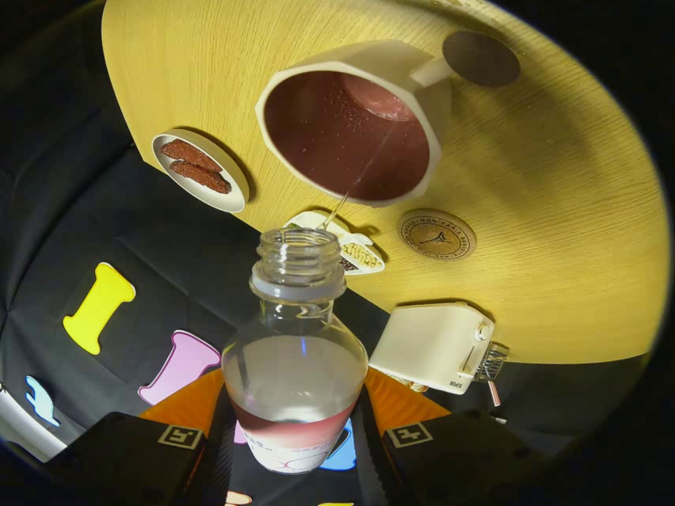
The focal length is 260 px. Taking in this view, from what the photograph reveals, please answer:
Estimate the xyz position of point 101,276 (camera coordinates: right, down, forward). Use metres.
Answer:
(-0.665, 0.072, 0.510)

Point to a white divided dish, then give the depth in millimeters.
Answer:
[356,249], 390 millimeters

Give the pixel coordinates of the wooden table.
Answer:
(576, 204)

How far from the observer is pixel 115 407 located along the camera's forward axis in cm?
41.5

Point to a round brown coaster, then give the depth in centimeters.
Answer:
[436, 235], 29.2 centimeters

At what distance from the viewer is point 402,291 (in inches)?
20.76

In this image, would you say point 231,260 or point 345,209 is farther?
point 231,260

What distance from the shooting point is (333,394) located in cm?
8.1

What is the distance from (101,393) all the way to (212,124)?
88.3 centimetres

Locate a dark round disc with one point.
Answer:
[482,58]

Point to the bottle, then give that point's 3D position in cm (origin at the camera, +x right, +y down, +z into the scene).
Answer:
[295,338], at (-1.4, 3.5, 8.6)

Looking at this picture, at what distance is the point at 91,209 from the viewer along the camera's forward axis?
1.771 ft

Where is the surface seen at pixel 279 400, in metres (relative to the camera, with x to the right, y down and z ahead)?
(-0.018, 0.059, 0.075)

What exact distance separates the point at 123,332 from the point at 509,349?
0.998 m

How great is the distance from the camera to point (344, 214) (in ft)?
1.187

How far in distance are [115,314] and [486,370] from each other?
96.3 cm

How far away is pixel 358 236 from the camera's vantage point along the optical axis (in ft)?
1.193

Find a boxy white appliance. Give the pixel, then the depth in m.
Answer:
(440, 345), 0.351 m

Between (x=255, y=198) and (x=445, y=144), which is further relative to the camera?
(x=255, y=198)

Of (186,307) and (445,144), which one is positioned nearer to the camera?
(445,144)

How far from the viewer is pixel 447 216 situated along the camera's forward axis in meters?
0.256

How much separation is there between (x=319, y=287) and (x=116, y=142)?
3.216 feet

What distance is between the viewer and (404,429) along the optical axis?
6.6 cm
